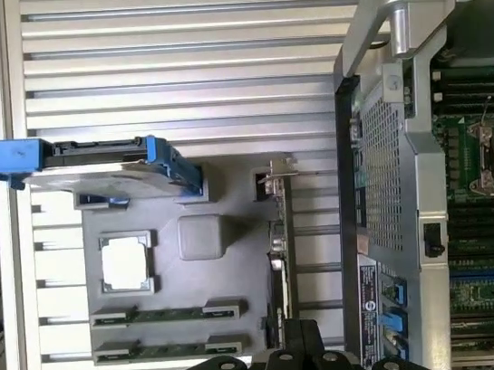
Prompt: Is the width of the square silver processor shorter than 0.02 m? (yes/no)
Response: no

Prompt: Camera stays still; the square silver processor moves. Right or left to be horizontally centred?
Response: right

